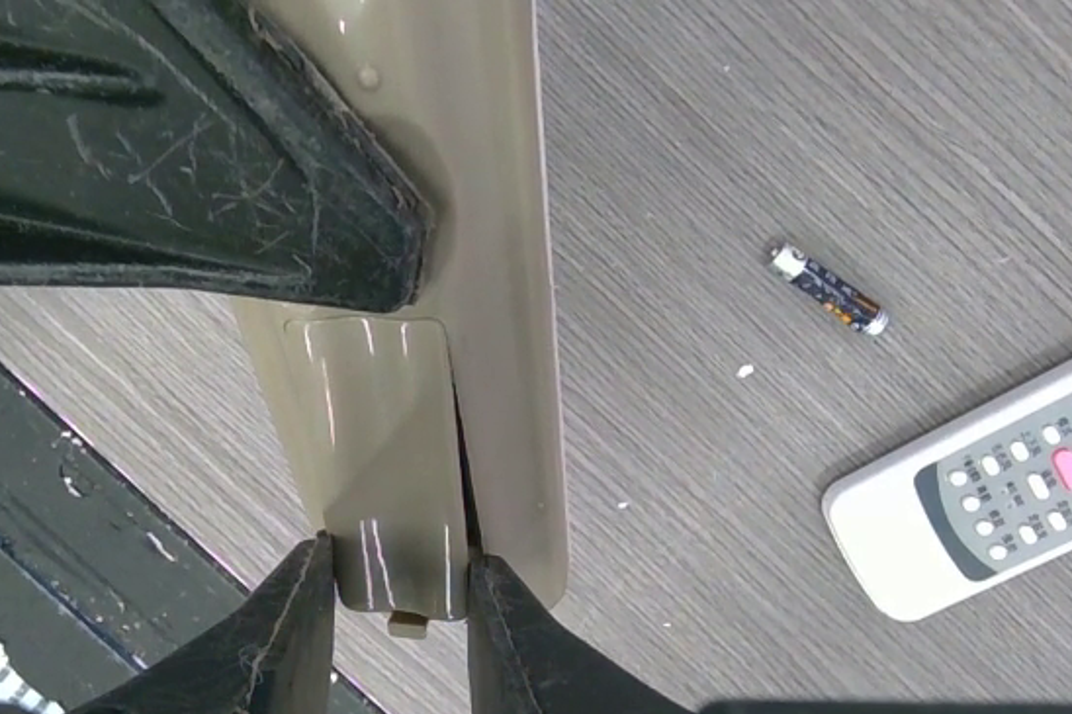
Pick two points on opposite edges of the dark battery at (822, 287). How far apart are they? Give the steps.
Actual size ~ 4.4 cm
Edges: (771, 252), (884, 329)
Apparent size = sqrt((884 - 771)**2 + (329 - 252)**2) = 137 px
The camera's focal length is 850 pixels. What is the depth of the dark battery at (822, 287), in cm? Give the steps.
Distance from the camera = focal length * actual size / apparent size = 850 * 4.4 / 137 = 27.3 cm
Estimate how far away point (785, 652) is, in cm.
31.0
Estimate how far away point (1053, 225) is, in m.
0.261
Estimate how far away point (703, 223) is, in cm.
27.7
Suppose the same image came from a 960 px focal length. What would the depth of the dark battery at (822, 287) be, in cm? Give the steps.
Distance from the camera = focal length * actual size / apparent size = 960 * 4.4 / 137 = 30.8 cm
